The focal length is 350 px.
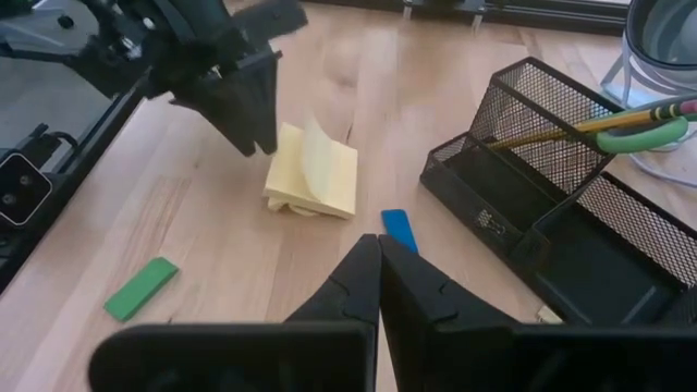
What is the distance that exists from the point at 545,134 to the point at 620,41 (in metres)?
0.42

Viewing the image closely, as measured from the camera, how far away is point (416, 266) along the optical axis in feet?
0.27

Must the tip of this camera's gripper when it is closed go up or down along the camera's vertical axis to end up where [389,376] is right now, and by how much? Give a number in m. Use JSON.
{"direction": "down", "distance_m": 0.103}

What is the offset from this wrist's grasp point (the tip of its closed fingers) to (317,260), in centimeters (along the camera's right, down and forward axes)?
(-3.5, 3.5, 17.5)

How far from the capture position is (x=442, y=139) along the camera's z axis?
0.38m

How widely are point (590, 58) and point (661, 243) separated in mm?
336

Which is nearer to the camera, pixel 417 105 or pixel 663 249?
pixel 663 249

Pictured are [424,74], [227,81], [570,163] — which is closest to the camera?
[227,81]

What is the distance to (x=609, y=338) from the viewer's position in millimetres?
35

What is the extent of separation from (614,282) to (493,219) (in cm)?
11.4

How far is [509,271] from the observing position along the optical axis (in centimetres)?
28.9

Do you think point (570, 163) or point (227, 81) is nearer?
point (227, 81)

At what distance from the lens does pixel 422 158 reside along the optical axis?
1.186ft

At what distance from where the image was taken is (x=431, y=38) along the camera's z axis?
1.671 ft

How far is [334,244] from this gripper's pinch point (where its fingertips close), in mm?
188

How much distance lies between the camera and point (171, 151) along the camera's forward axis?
0.35m

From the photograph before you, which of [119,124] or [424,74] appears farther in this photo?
[424,74]

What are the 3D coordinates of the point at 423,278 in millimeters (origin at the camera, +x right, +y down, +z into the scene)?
(16, 18, 75)

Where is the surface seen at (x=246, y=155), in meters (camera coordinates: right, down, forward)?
(-0.091, -0.034, 0.318)

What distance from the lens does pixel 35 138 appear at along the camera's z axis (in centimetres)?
28.8

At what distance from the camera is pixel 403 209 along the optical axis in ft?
1.05

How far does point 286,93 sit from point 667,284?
404 mm

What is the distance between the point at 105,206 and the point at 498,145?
13.79 inches

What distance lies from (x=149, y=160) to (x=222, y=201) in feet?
0.30

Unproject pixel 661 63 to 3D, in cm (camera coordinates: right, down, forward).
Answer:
(27.6, -11.4, 30.8)

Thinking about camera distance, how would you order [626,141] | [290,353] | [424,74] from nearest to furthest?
[290,353]
[626,141]
[424,74]

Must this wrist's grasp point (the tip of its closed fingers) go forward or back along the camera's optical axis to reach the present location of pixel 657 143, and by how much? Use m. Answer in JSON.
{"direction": "forward", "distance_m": 0.089}
